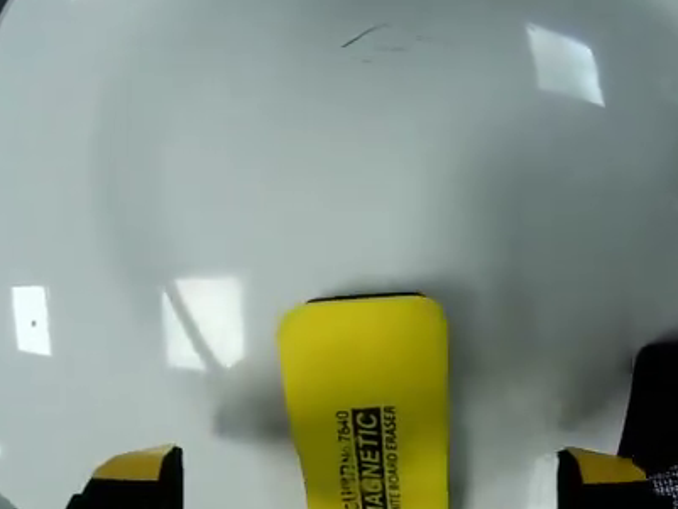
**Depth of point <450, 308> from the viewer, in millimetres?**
121 millimetres

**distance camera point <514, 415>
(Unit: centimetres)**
11.8 centimetres

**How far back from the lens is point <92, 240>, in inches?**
5.3 inches

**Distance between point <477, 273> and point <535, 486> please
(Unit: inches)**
4.0 inches

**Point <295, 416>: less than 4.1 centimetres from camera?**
nope

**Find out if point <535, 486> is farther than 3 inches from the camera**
yep

